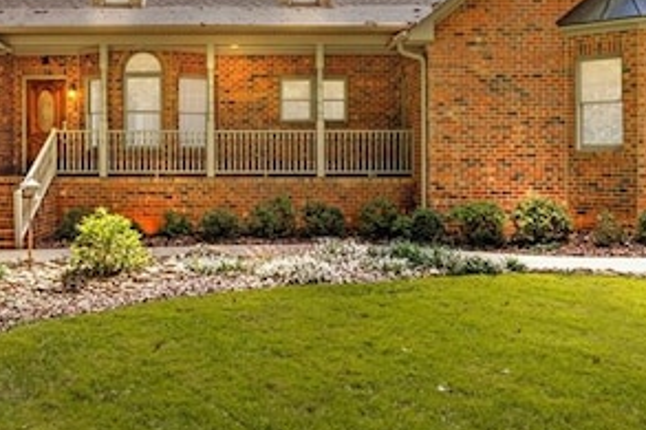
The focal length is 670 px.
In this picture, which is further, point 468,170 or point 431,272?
point 468,170

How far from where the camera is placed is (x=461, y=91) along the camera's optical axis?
1288 centimetres

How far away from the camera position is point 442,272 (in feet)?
29.6

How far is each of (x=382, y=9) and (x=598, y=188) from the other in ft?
19.4

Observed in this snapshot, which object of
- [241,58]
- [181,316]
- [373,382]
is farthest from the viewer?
[241,58]

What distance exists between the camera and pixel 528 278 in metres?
8.64

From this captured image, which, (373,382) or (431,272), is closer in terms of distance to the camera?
(373,382)

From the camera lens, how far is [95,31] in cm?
1293

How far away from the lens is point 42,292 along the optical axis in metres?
7.80

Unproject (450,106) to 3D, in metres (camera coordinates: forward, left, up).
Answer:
(12.90, -2.32, 2.06)

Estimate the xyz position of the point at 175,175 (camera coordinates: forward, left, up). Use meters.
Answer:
(13.38, 3.03, 0.82)

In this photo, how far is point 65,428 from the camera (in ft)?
14.4

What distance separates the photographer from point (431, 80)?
12.8 m

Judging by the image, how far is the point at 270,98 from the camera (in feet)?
49.3

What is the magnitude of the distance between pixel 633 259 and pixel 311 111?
7.12 meters

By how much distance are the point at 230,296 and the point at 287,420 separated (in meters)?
2.95

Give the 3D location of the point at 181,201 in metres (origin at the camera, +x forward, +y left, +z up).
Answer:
(13.33, 2.88, 0.29)

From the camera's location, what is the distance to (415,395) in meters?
5.04

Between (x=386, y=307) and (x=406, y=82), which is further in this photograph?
(x=406, y=82)

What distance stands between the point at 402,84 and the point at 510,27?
2852mm

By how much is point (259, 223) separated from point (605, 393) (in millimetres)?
8442

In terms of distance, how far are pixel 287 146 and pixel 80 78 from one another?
5.10 meters

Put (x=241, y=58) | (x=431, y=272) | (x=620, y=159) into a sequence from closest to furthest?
(x=431, y=272)
(x=620, y=159)
(x=241, y=58)
